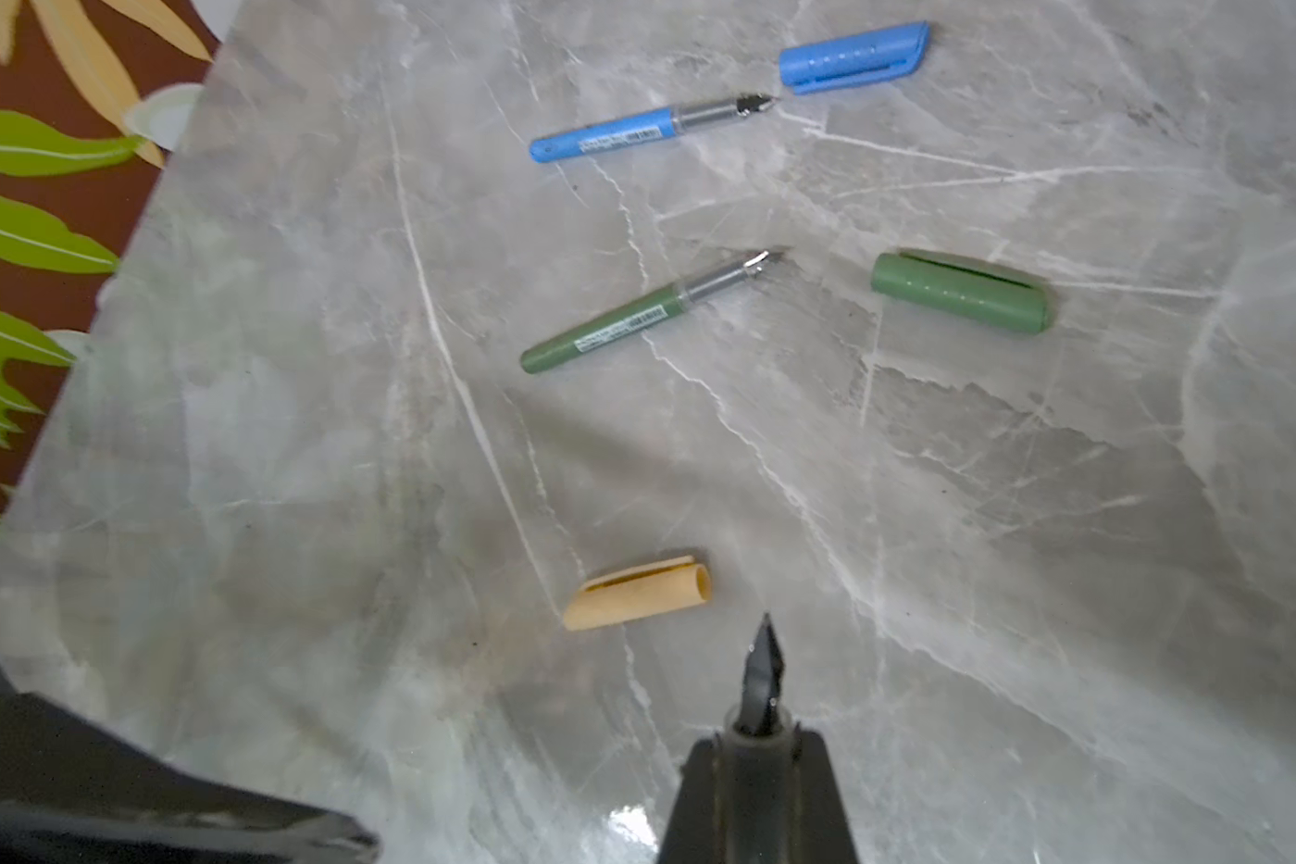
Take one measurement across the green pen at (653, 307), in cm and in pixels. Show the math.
True span ≈ 12.3 cm
Opposite edges: (521, 367), (784, 250)
Span in pixels = sqrt((784 - 521)^2 + (367 - 250)^2) = 288 px
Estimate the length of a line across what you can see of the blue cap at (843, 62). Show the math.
True span ≈ 5.6 cm
Opposite edges: (781, 75), (925, 46)
Span in pixels = sqrt((925 - 781)^2 + (75 - 46)^2) = 147 px
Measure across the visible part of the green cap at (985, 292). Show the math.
True span ≈ 5.7 cm
Opposite edges: (876, 261), (1049, 310)
Span in pixels = sqrt((1049 - 876)^2 + (310 - 261)^2) = 180 px
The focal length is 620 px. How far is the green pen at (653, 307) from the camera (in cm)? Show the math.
Distance from the camera = focal length * true span / span in pixels = 620 * 12.3 / 288 = 26.5 cm
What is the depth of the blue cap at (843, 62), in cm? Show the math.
Distance from the camera = focal length * true span / span in pixels = 620 * 5.6 / 147 = 23.6 cm
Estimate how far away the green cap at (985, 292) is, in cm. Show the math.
Distance from the camera = focal length * true span / span in pixels = 620 * 5.7 / 180 = 19.6 cm
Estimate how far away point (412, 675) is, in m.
0.270
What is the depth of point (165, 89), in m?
0.496
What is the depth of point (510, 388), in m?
0.285
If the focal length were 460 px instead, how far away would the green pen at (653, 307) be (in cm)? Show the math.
Distance from the camera = focal length * true span / span in pixels = 460 * 12.3 / 288 = 19.6 cm
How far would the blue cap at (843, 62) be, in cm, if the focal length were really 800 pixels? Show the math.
Distance from the camera = focal length * true span / span in pixels = 800 * 5.6 / 147 = 30.5 cm
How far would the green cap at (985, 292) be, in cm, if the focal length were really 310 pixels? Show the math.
Distance from the camera = focal length * true span / span in pixels = 310 * 5.7 / 180 = 9.8 cm
